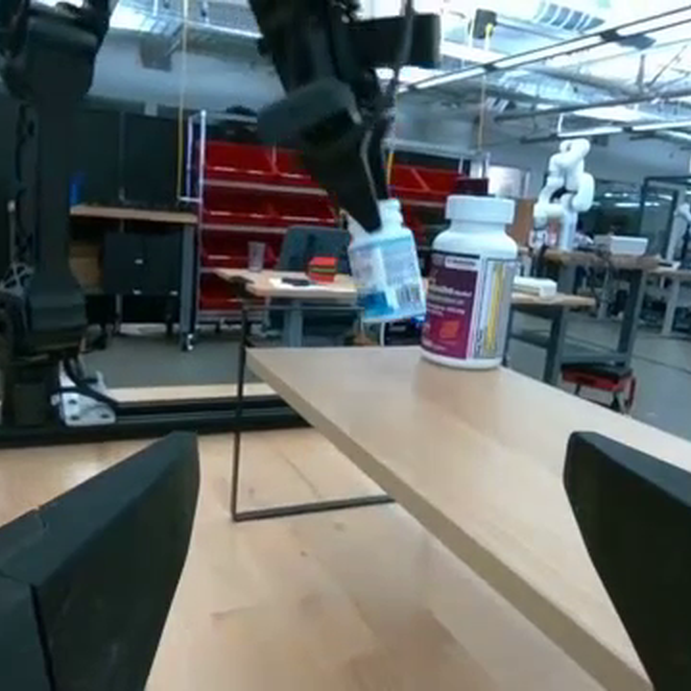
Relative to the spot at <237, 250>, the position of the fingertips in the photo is lower.
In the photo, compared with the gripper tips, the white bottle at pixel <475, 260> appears higher.
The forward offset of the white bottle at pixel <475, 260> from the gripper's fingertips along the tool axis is 0.362 meters.
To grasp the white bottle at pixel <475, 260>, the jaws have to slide right.
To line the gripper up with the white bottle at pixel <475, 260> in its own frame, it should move 0.104 meters right and 0.046 meters down.
